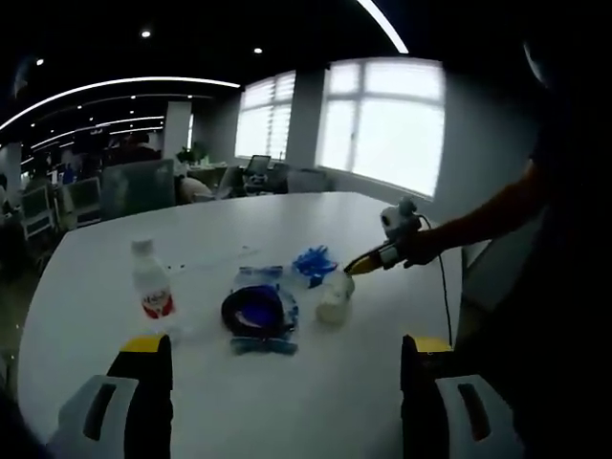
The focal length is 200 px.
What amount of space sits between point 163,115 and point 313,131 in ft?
15.370

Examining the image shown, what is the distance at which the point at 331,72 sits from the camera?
2.362m

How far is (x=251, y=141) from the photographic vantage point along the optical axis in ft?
13.082

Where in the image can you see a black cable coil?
(256, 311)

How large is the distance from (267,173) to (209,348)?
289.4 cm

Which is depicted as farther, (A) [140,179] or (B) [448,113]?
(B) [448,113]

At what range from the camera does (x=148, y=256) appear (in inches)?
8.13

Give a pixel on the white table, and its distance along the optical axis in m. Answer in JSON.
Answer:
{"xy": [287, 220], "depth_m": 0.794}

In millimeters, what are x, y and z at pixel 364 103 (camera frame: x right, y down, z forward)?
(889, -1845, 2196)

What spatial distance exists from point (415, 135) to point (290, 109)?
222.8 cm

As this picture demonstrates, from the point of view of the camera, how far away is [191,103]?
433.6 cm

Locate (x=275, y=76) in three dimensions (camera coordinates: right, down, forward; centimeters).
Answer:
(-48.2, -330.0, 311.1)

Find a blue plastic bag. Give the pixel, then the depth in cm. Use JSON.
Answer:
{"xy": [314, 262], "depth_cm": 51.1}

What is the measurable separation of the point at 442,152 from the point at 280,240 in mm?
2169

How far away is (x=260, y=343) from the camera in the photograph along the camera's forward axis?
0.297 meters

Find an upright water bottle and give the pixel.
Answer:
(150, 287)

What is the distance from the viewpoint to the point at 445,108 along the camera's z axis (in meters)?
1.467

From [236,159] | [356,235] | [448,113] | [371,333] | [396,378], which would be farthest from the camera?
[236,159]

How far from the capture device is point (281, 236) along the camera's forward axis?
65.8 centimetres

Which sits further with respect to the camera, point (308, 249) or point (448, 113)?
point (448, 113)

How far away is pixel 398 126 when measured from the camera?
1.988 metres

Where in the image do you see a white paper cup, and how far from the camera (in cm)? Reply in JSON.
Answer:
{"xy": [334, 299], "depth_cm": 35.9}
